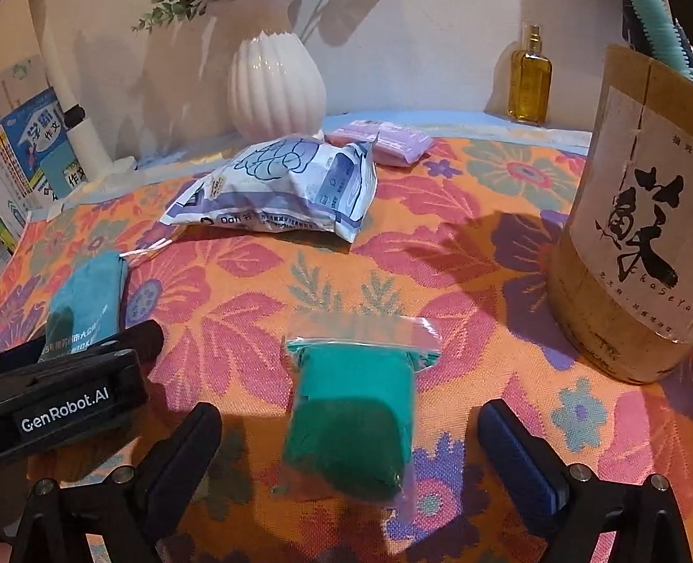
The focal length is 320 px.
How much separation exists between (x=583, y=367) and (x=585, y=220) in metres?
0.063

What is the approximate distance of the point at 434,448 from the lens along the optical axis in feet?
0.326

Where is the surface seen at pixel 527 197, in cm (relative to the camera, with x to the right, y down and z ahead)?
(12.5, -6.1, 19.6)

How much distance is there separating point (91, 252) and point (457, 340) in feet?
0.924

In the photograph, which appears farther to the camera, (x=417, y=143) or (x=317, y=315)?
(x=417, y=143)

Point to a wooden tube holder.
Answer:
(658,225)

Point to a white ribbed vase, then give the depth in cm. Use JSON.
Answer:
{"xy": [274, 83], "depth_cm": 22.9}

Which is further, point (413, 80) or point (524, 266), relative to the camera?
point (413, 80)

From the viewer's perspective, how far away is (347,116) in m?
0.357

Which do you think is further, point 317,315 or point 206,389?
point 317,315

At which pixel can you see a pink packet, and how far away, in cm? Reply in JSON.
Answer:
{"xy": [385, 141], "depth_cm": 22.3}

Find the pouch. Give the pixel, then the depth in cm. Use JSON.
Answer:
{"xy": [85, 299], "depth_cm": 16.0}

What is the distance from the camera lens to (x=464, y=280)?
0.492 feet

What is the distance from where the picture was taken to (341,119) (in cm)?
35.2

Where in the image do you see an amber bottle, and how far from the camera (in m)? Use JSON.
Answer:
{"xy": [528, 79], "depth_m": 0.284}

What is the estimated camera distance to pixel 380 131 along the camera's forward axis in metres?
0.235

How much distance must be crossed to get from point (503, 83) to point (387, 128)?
228 mm

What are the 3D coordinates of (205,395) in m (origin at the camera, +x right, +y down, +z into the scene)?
(-0.060, 0.048, 0.122)

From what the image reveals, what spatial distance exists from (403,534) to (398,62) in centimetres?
42.4

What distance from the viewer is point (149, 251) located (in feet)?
0.649

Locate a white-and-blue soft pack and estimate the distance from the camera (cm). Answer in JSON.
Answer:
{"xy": [285, 188], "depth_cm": 16.5}

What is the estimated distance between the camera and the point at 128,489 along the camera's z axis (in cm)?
5.2

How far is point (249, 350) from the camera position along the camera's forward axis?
136 mm
